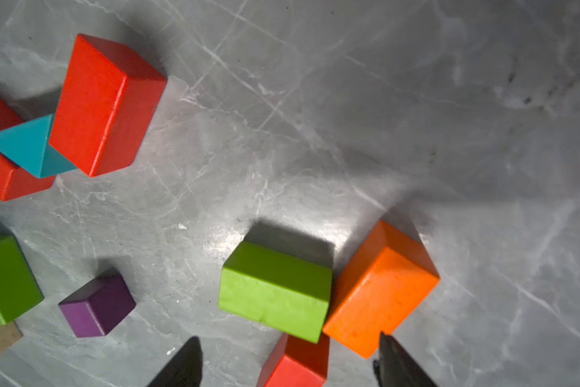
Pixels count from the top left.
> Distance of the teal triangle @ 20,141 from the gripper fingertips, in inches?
7
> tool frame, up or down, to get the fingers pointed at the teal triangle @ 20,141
up
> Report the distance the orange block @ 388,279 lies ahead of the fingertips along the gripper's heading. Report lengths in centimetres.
3
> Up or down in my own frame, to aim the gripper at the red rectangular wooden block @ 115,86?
up
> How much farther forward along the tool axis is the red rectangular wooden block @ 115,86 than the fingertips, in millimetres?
70
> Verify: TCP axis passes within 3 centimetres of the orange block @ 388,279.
no
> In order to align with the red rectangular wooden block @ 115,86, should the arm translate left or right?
left
